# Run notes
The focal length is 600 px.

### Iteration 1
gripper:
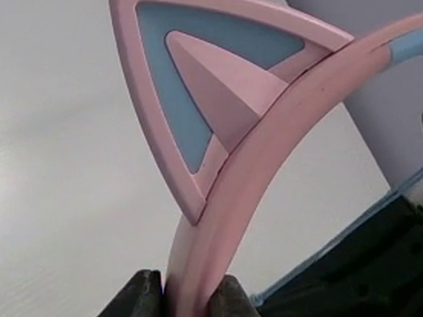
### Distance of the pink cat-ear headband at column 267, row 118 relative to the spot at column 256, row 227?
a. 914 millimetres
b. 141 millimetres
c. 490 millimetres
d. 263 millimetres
c.

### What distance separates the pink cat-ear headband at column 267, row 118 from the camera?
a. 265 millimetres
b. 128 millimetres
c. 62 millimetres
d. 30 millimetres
b.


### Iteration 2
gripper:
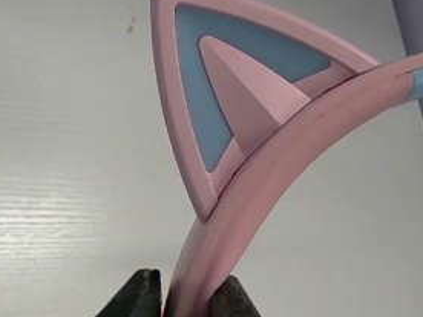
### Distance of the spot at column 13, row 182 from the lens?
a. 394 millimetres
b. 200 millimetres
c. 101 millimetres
a.

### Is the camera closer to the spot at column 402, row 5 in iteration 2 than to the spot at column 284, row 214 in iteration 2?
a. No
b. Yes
a.

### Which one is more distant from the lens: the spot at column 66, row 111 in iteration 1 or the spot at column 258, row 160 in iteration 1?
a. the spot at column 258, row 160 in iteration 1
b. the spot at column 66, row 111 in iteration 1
b.

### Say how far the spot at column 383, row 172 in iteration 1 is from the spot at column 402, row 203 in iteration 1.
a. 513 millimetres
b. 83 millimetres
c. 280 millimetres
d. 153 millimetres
a.

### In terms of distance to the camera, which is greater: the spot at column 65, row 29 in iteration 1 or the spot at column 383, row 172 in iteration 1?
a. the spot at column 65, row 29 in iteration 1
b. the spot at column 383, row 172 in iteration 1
b.

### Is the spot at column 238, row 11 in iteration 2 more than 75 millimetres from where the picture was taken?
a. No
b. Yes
b.

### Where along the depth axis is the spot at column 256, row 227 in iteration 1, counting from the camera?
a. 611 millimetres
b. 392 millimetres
a.

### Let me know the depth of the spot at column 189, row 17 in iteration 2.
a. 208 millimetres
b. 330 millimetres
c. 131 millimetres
c.

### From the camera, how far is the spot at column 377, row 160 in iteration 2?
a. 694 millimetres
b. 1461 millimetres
a.

